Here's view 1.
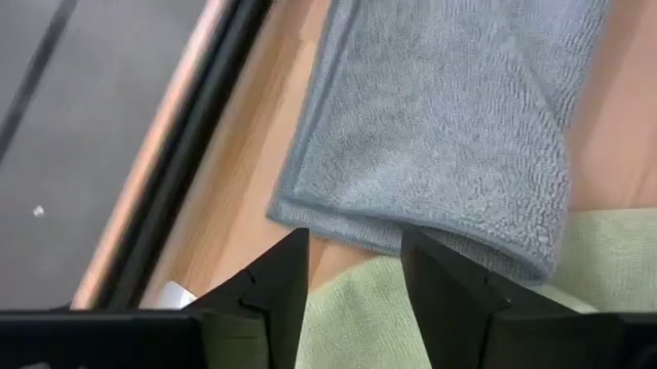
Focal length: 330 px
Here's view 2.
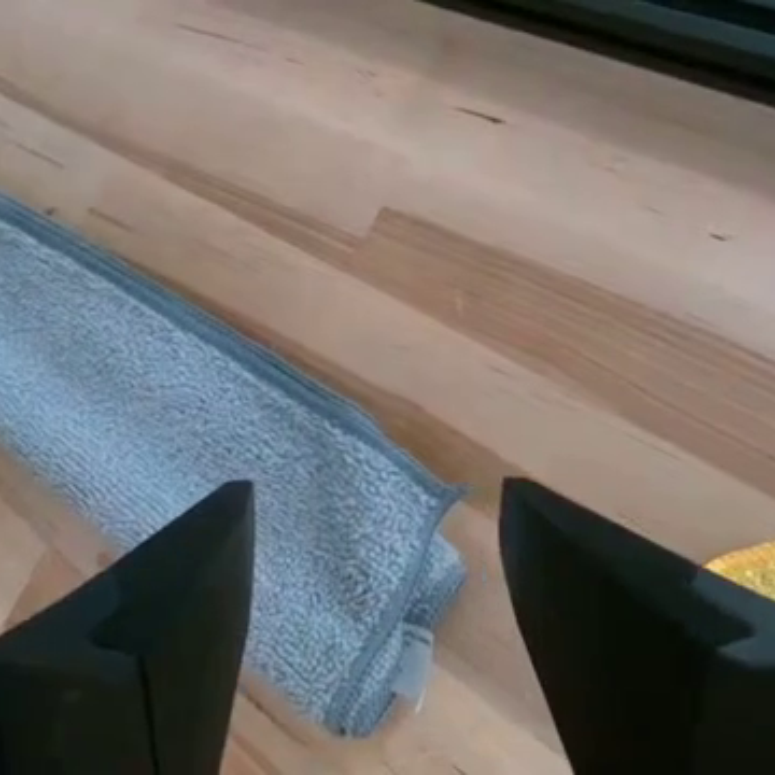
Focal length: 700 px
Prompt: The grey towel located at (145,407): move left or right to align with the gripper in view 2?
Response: right

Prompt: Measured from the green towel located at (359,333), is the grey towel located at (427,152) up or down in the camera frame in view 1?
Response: up

